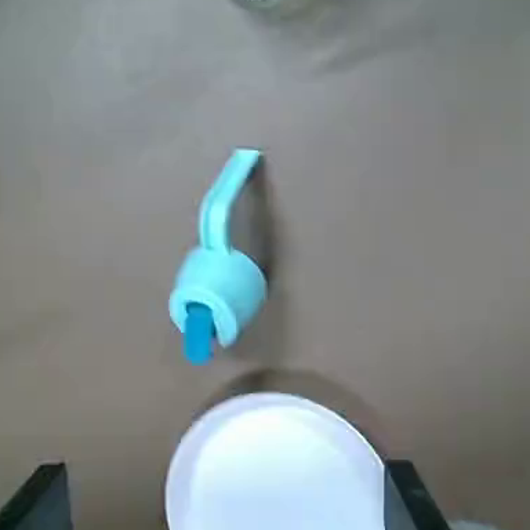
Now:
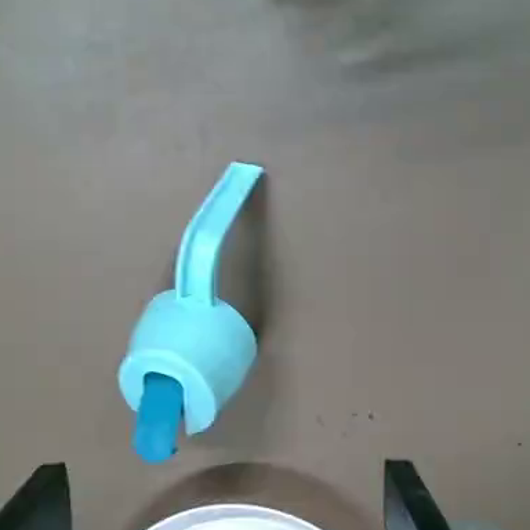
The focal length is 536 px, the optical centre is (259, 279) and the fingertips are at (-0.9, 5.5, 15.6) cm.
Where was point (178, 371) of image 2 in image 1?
[208, 300]
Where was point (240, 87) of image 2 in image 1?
[239, 93]
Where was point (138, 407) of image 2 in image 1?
[184, 327]
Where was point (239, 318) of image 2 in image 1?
[249, 261]
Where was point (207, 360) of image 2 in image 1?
[228, 292]
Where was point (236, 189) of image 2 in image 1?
[240, 168]
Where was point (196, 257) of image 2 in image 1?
[213, 219]
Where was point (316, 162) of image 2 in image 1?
[300, 142]
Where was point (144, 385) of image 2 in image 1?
[186, 311]
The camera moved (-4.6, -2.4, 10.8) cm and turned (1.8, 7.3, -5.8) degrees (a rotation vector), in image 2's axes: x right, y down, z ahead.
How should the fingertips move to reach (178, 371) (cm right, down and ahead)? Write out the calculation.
Match in image 1: (208, 300)
Lens distortion: small
Without the rotation = (208, 300) rotated by (-1.8, -7.3, 5.8) degrees = (135, 309)
Disparity in y = 309 - 371 = -62 px
Pixels from centre = 309 - 279 = 30 px
Depth = (focal length · move down - pixels from centre · move ahead) / disparity = (536 · (-2.4) - 30 · 10.8) / (-62) = (-1286.4 - 324) / (-62) = -1610.4 / (-62) = 26.0 cm
Right of the camera = (x - centre x) · depth / focal length = (178 - 259) · 26.0 / 536 = -3.9 cm
Down from the camera = (y - centre y) · depth / focal length = (371 - 279) · 26.0 / 536 = 4.5 cm
From the fingertips = (right, down, depth) - fingertips = (-3.9, 4.5, 26.0) - (-0.9, 5.5, 15.6) = (-3.0, -1.0, 10.4) cm
Between the fingers? no
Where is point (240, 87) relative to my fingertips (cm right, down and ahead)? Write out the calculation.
Match in image 1: (239, 93)
Lens distortion: small
Without the rotation = (239, 93) rotated by (-1.8, -7.3, 5.8) degrees = (189, 105)
Disparity in x = 189 - 240 = -51 px
Pixels from centre = 189 - 259 = -70 px
Depth = (focal length · move right - pixels from centre · move ahead) / disparity = (536 · (-4.6) - (-70) · 10.8) / (-51) = (-2465.6 - (-756)) / (-51) = -1709.6 / (-51) = 33.5 cm
Right of the camera = (x - centre x) · depth / focal length = (240 - 259) · 33.5 / 536 = -1.2 cm
Down from the camera = (y - centre y) · depth / focal length = (87 - 279) · 33.5 / 536 = -12.0 cm
From the fingertips = (right, down, depth) - fingertips = (-1.2, -12.0, 33.5) - (-0.9, 5.5, 15.6) = (-0.3, -17.5, 17.9) cm
Between the fingers? no
